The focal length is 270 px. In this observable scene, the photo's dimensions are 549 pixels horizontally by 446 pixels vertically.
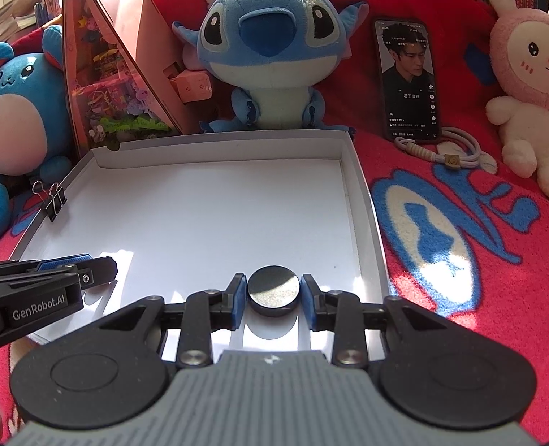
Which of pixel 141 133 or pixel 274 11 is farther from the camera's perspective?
pixel 141 133

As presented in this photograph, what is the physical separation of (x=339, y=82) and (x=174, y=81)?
0.20 metres

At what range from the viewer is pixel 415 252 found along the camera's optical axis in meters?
0.18

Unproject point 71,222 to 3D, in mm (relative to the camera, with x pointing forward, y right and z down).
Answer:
(226, -214, 1)

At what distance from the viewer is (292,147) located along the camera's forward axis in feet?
0.84

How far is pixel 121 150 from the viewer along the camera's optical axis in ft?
0.89

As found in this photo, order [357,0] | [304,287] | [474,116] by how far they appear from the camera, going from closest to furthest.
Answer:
[304,287] < [357,0] < [474,116]

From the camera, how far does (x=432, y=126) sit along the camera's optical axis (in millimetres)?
282

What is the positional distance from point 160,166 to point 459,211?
0.31 metres

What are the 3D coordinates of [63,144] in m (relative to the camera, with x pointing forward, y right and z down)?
(0.277, -0.294, -0.107)

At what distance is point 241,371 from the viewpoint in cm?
5.3

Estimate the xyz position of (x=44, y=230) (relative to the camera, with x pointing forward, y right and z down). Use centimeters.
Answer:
(20.2, -23.6, 1.0)

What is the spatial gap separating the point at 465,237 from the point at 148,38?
375mm

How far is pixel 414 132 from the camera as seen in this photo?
0.949ft

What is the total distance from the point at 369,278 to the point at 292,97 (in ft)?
0.60

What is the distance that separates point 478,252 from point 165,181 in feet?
0.99

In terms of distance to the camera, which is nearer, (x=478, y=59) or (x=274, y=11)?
(x=274, y=11)

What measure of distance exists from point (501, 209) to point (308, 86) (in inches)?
9.38

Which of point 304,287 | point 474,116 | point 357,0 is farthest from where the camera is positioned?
point 474,116

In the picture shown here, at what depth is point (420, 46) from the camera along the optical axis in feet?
0.82

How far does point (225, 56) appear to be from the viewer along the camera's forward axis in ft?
0.68

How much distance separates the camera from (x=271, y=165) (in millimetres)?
261
